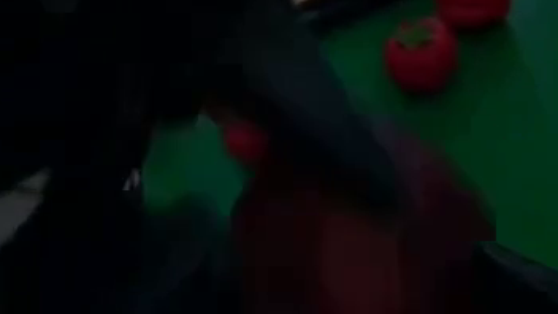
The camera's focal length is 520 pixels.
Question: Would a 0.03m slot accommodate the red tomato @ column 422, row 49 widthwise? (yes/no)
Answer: No.

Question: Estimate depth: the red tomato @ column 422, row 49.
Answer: ~0.461m.

